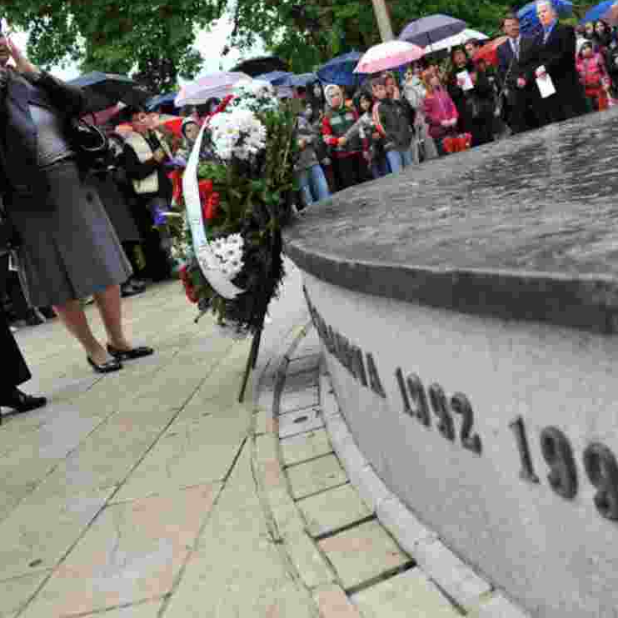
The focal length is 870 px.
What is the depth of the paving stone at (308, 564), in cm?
252.9
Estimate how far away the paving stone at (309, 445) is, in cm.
353.1
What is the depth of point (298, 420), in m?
3.88
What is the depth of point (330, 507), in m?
2.84
